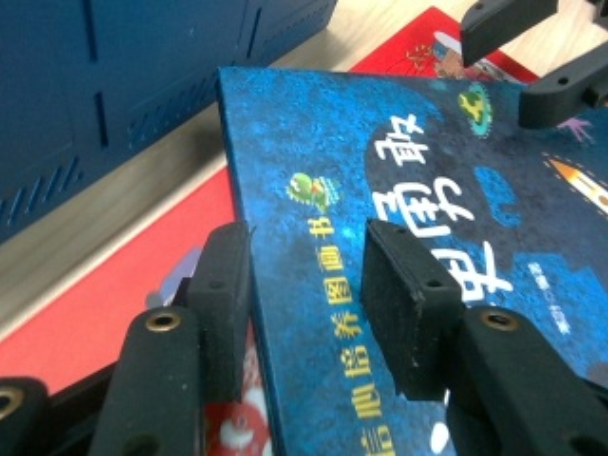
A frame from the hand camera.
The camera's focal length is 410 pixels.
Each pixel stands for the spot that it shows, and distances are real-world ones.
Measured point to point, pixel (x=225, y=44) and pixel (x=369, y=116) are 7.0 cm apart.
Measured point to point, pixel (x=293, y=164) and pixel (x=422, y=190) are 4.0 cm apart.
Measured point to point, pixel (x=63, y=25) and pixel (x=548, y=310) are 14.3 cm apart.
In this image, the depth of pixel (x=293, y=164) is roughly 11.5 cm.
